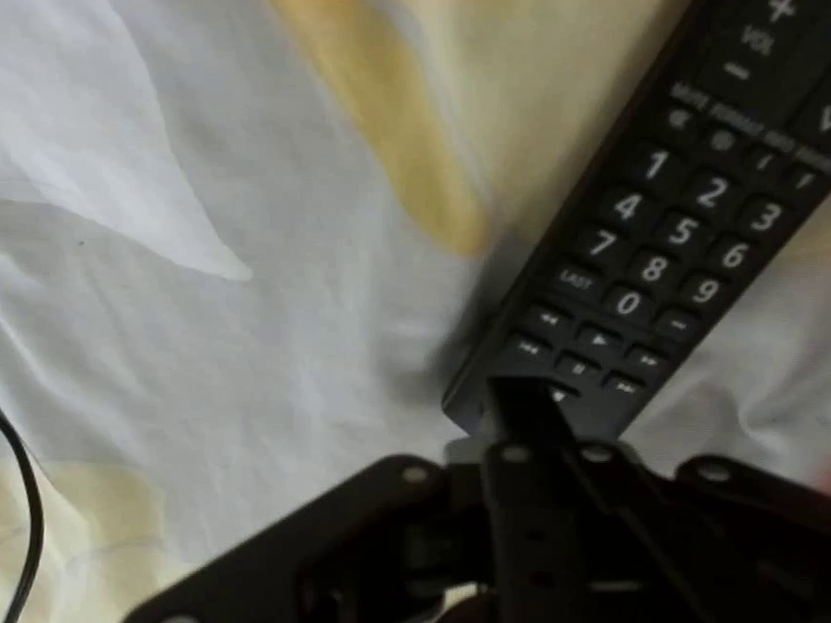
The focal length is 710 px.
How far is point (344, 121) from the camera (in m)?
0.179
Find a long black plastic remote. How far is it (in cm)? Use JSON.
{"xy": [784, 78], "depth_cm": 14.4}
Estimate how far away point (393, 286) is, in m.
0.200
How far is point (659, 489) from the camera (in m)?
0.120
